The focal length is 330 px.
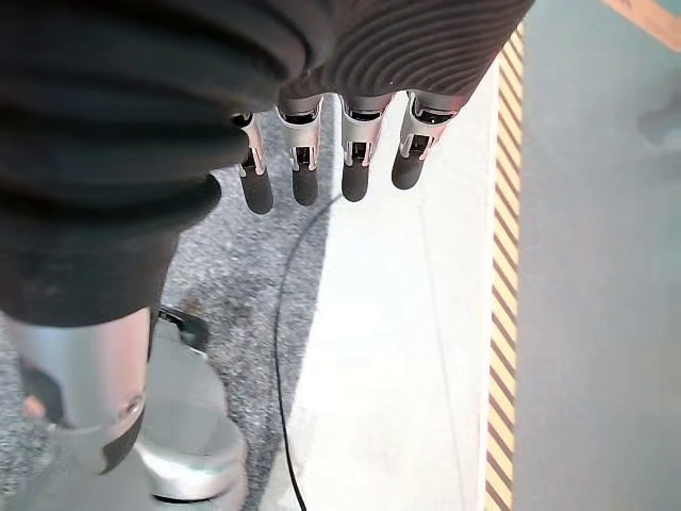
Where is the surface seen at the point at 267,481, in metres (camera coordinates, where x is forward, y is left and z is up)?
(0.573, 0.099, -0.355)

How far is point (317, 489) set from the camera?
2.008 ft

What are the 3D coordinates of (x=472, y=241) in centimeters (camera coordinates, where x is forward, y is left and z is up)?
(81.1, -35.4, 7.6)

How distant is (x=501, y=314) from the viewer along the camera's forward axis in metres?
0.82

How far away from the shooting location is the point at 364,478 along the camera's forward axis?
0.65 meters

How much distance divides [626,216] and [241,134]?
4.522 ft

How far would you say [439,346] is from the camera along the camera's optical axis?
737 mm

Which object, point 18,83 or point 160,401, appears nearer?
point 18,83

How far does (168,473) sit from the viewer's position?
0.592 ft

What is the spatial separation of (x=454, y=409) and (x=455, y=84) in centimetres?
77.4

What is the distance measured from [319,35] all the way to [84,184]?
0.164ft

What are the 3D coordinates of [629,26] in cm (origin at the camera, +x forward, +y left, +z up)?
(118.0, -109.6, 89.4)

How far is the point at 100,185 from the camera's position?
4.5 centimetres

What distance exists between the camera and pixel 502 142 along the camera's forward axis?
90.6 cm

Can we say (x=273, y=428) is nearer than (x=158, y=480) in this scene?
No

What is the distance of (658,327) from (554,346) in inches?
18.51

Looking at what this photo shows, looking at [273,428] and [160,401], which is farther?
[273,428]

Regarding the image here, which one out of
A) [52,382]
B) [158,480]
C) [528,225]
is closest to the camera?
[52,382]

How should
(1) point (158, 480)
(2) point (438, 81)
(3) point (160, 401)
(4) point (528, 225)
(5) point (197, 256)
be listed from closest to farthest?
(2) point (438, 81) < (1) point (158, 480) < (3) point (160, 401) < (5) point (197, 256) < (4) point (528, 225)

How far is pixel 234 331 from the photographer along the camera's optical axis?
0.56 metres

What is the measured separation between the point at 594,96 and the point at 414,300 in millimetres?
983

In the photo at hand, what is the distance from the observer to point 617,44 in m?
1.15

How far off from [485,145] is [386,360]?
24.11 inches
